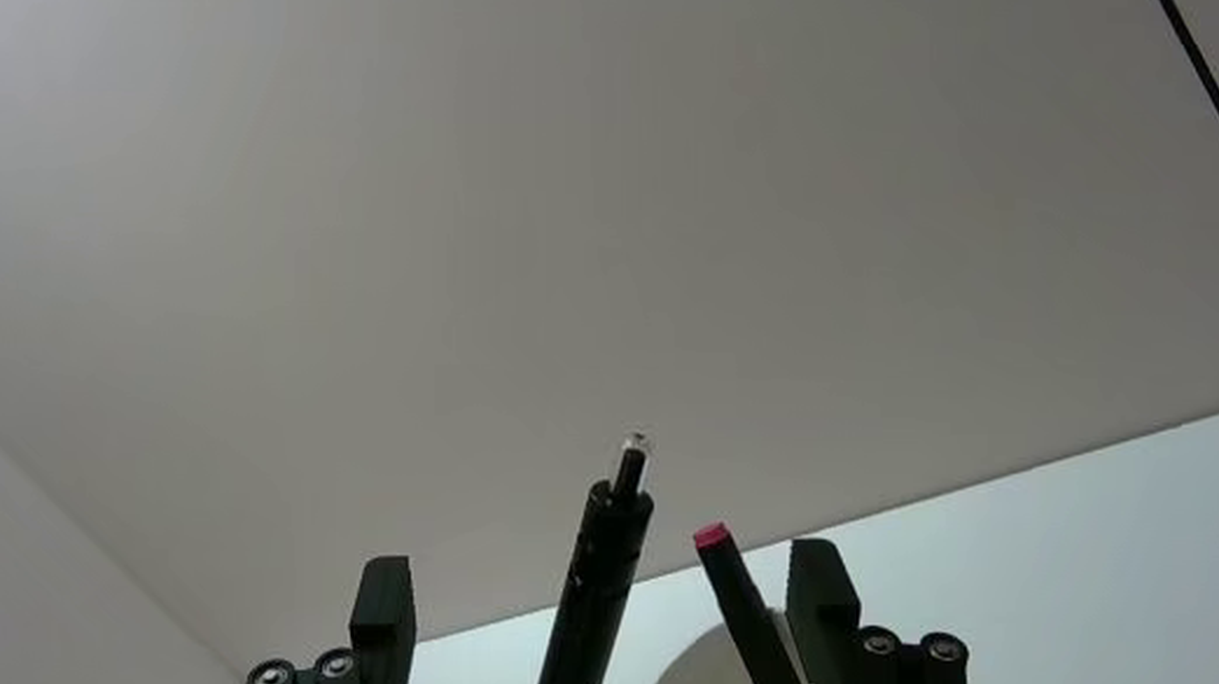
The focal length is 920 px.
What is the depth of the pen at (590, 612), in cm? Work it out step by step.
Actual size ≈ 1.2 cm
Endpoints: (559, 604), (620, 620)
Size in pixels = √((620 − 559)² + (620 − 604)²) = 63 px
Distance = focal length × actual size ÷ size in pixels = 920 × 1.2 ÷ 63 = 17.5 cm
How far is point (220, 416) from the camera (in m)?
0.743
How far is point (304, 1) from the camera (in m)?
0.518
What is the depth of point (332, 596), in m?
0.834
